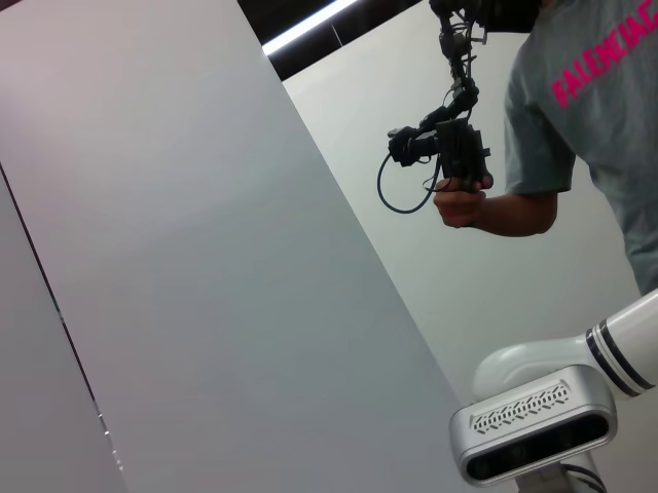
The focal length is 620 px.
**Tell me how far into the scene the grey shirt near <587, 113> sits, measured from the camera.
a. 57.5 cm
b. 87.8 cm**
b. 87.8 cm

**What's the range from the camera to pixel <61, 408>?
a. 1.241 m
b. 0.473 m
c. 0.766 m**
c. 0.766 m

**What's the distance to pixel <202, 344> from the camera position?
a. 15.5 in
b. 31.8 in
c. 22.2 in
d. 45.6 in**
b. 31.8 in

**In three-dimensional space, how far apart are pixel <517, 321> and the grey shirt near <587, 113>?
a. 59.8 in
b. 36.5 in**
a. 59.8 in

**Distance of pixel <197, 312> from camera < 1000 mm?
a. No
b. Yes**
b. Yes

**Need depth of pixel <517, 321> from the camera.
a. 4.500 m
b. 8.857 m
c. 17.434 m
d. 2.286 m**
d. 2.286 m

